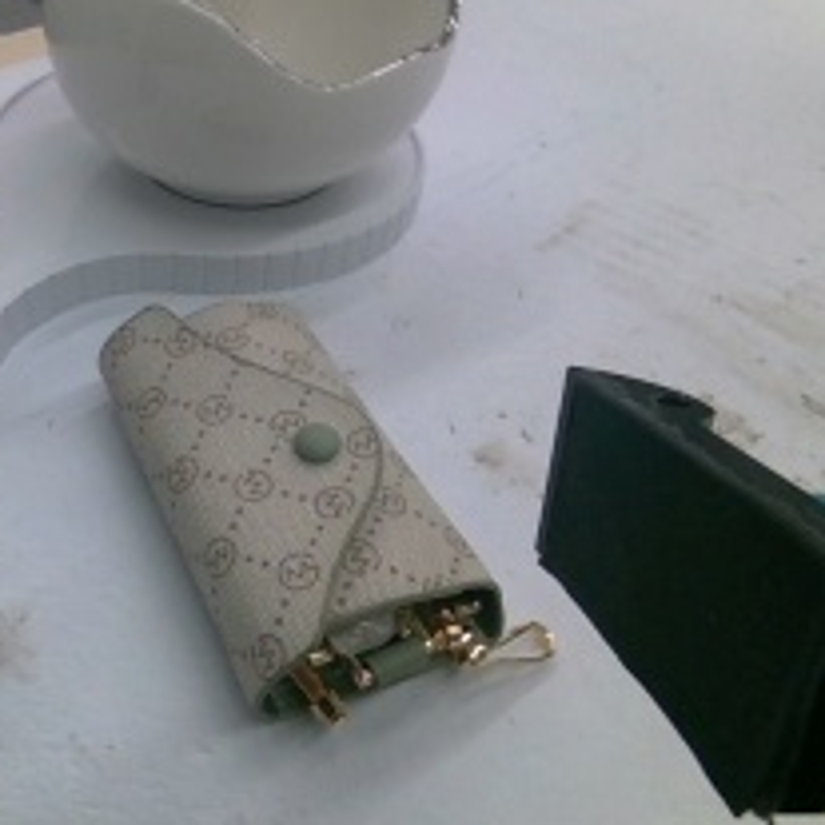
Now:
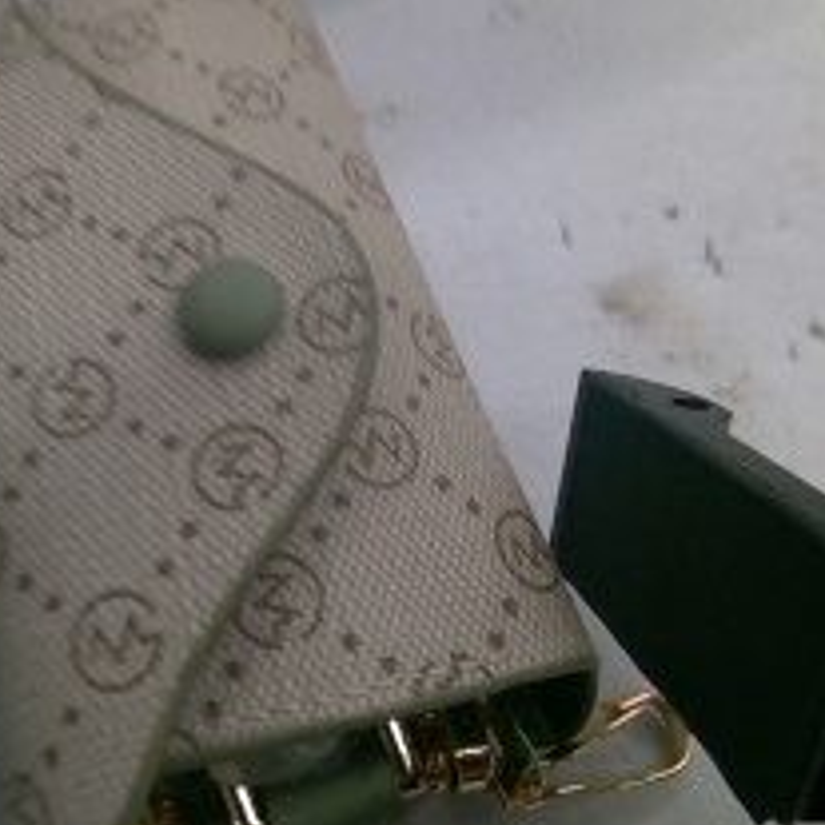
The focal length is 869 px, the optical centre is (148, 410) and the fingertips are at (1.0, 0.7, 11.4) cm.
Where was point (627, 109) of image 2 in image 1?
[471, 367]
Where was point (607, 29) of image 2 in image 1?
[454, 330]
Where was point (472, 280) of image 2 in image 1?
[409, 449]
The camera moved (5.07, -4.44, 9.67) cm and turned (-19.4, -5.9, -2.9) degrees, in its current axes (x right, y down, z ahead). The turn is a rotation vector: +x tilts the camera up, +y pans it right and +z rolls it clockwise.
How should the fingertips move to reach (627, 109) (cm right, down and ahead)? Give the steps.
Match in image 1: (471, 367)
Lens distortion: small
Without the rotation = (471, 367) rotated by (19.4, 5.9, 2.9) degrees = (618, 67)
Disparity in y = 67 - 109 = -42 px
Pixels from centre = 67 - 410 = -343 px
Depth = (focal length * move down - pixels from centre * move ahead) / disparity = (869 * (-4.44) - (-343) * 9.67) / (-42) = (-3858.36 - (-3316.81)) / (-42) = -541.55 / (-42) = 12.9 cm
Right of the camera = (x - centre x) * depth / focal length = (627 - 148) * 12.9 / 869 = 7.1 cm
Down from the camera = (y - centre y) * depth / focal length = (109 - 410) * 12.9 / 869 = -4.5 cm
From the fingertips = (right, down, depth) - fingertips = (7.1, -4.5, 12.9) - (1.0, 0.7, 11.4) = (6.1, -5.2, 1.5) cm
Would the fingertips close on that exact spot? no
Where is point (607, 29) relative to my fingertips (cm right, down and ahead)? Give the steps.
Match in image 1: (454, 330)
Lens distortion: small, but the shift is too small to rely on once the turn is undone
Depth ~ 14.4 cm
Right of the camera = (x - centre x) * depth / focal length = (607 - 148) * 14.4 / 869 = 7.6 cm
Down from the camera = (y - centre y) * depth / focal length = (29 - 410) * 14.4 / 869 = -6.3 cm
From the fingertips = (right, down, depth) - fingertips = (7.6, -6.3, 14.4) - (1.0, 0.7, 11.4) = (6.6, -7.0, 3.0) cm
Would the fingertips close on that exact spot? no
